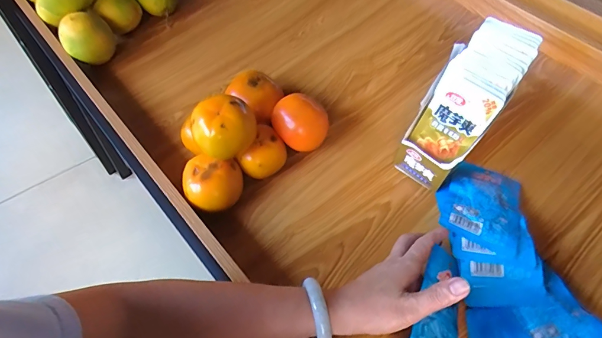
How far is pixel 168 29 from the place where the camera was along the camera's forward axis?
0.70 m

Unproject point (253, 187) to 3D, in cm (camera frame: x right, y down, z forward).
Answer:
(-6.7, 2.6, 53.2)

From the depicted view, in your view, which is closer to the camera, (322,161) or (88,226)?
(322,161)

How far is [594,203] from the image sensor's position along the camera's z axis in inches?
19.53

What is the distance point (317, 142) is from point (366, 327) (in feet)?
0.85

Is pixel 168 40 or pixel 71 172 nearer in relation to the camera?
pixel 168 40

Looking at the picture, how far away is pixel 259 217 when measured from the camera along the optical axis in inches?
20.12

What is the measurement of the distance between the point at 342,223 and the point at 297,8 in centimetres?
44.3

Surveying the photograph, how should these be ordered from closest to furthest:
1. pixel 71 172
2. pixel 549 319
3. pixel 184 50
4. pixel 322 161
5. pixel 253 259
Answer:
pixel 549 319 < pixel 253 259 < pixel 322 161 < pixel 184 50 < pixel 71 172

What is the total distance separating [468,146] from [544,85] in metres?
0.25

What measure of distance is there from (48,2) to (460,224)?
75.6cm

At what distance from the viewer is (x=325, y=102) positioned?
1.953 ft

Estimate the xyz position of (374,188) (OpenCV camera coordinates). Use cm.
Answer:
(10.3, 2.7, 52.5)

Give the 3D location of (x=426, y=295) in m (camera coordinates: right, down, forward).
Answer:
(0.119, 0.121, 0.355)

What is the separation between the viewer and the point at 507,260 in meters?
0.42

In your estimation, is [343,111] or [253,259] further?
[343,111]

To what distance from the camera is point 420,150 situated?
0.47 meters

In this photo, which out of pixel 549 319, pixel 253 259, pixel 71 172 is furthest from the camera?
pixel 71 172

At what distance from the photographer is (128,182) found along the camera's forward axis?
1307 millimetres

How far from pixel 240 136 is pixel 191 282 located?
0.613 feet

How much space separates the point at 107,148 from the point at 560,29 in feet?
3.85

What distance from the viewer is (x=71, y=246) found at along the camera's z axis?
1.33 m

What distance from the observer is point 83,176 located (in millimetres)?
1298
